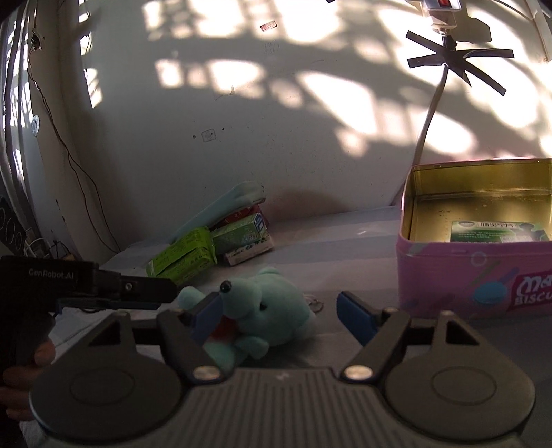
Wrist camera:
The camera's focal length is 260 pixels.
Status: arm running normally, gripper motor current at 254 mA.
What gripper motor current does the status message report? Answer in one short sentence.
The gripper motor current is 254 mA.
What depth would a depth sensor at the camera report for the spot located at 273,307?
roughly 18.5 cm
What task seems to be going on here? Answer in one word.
Tidying
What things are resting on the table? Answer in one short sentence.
There is a teal and red soft toy, some green packages, a long pale blue item and a pink bin with a package inside.
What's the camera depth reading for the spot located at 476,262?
roughly 14.1 cm
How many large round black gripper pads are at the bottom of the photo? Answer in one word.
Two
